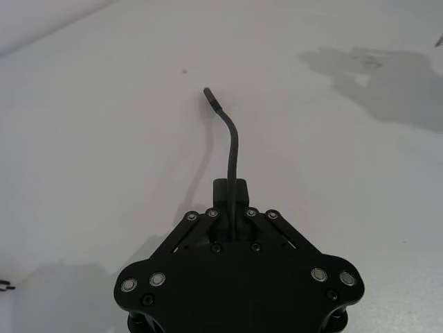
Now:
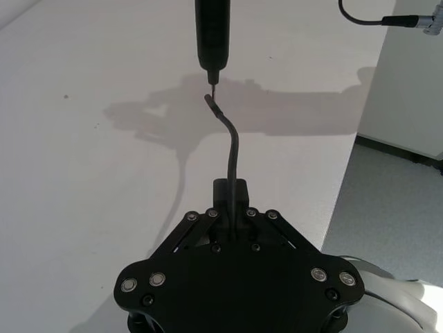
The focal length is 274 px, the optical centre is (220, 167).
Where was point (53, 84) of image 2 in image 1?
[183, 54]
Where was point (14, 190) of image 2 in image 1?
[116, 159]
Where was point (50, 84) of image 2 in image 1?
[180, 54]
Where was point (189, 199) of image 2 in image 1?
[315, 237]
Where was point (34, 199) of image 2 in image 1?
[131, 175]
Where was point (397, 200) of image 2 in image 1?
out of view
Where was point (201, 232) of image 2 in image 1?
on the gripper
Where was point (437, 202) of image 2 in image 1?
out of view
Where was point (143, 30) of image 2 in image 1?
[294, 13]
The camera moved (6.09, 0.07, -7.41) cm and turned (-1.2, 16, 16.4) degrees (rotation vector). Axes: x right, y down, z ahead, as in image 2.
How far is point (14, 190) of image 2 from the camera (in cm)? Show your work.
In image 1: (116, 159)
Lens distortion: small
Corrected for the turn = (116, 159) rotated by (1.2, -16, -16.4) degrees = (18, 198)
Shift in y = 198 − 190 = 8 px, too small to triangulate
Estimated depth ≈ 30.9 cm
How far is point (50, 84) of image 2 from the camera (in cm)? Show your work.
In image 1: (180, 54)
Lens distortion: small
Corrected for the turn = (180, 54) rotated by (1.2, -16, -16.4) degrees = (60, 65)
Shift in y = 65 − 84 = -19 px
Pixels from centre = 65 − 167 = -102 px
Depth = (focal length × move down − pixels from centre × move ahead) ÷ shift = (274 × 0.07 − (-102) × (-7.41)) ÷ (-19) = (19.18 − 755.82) ÷ (-19) = -736.64 ÷ (-19) = 38.8 cm
